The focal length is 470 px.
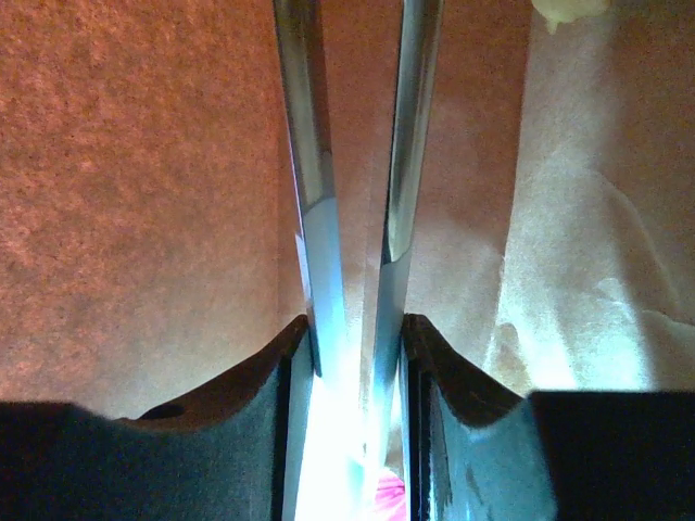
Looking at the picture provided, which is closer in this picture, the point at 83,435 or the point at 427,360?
the point at 83,435

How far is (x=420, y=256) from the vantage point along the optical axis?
0.923 feet

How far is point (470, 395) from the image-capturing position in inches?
3.09

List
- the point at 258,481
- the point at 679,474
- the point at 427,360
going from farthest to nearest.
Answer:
the point at 427,360 → the point at 258,481 → the point at 679,474

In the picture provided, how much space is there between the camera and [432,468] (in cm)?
8.5

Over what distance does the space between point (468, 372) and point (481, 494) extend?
3.7 centimetres

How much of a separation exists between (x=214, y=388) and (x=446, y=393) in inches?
1.64

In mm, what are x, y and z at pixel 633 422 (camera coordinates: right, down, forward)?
(20, 12, 32)

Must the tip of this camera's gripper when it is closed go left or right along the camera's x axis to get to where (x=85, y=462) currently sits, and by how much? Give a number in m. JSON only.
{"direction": "left", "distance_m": 0.024}

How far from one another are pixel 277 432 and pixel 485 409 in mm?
45

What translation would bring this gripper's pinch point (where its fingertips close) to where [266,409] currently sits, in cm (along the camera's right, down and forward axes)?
(-1.8, 0.8, -6.5)

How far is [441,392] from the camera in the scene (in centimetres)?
7.9

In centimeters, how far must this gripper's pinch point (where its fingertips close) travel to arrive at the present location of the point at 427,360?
5.2

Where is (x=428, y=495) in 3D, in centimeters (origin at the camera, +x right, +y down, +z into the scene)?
(1.6, 4.6, 9.0)

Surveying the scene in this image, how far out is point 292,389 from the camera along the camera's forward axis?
11.0 cm

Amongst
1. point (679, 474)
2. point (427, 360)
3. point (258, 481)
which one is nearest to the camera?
point (679, 474)

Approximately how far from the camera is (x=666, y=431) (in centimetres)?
3.1

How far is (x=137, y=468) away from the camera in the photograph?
0.046m

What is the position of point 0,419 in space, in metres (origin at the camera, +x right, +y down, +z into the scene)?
(-0.024, 0.011, 0.035)

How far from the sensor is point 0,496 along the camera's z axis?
0.031 m

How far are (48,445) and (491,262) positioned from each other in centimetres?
26.5

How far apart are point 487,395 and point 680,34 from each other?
15.3cm

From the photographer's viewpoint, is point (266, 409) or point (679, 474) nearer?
point (679, 474)

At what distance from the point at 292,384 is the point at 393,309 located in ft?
0.113

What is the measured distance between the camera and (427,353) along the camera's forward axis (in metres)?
0.104
